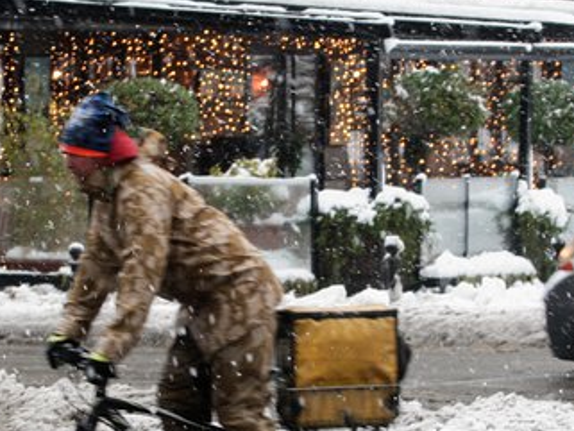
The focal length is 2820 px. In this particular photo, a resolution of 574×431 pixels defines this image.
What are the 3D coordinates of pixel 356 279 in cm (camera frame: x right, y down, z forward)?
(71, 66, 2882)

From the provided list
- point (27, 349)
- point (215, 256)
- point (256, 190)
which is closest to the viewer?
point (215, 256)

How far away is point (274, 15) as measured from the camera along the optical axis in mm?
32964

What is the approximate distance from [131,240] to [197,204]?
1.19ft

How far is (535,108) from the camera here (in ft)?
114

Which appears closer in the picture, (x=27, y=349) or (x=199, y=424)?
(x=199, y=424)

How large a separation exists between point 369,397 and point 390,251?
58.2 ft

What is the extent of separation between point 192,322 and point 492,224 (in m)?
20.9

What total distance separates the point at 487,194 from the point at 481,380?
33.5 feet

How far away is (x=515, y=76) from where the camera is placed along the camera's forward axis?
41.4 meters

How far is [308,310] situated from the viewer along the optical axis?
9.40 meters

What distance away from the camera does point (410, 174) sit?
36.5 meters

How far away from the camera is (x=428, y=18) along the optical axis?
1369 inches

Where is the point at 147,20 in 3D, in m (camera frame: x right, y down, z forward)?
(-1.64, -2.29, 33.03)

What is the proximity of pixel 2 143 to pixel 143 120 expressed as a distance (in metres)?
1.71

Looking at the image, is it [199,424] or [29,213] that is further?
[29,213]

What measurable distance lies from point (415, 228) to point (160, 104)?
11.1 ft

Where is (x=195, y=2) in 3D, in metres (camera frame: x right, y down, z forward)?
(-1.08, -2.53, 33.44)

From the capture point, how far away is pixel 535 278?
29.8 m

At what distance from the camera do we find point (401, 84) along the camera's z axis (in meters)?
33.3

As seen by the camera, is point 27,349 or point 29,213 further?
point 29,213

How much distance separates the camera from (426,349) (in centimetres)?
2294

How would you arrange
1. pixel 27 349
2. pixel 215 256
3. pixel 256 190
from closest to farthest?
1. pixel 215 256
2. pixel 27 349
3. pixel 256 190
